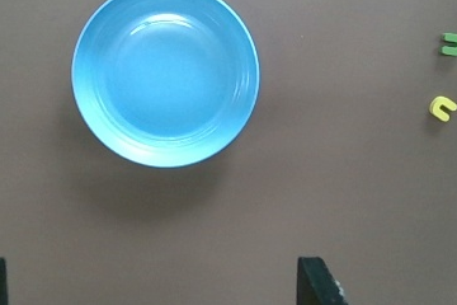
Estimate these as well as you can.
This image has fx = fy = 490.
The distance from the fingertips to the blue plate at column 165, row 75 is 38.0 centimetres.
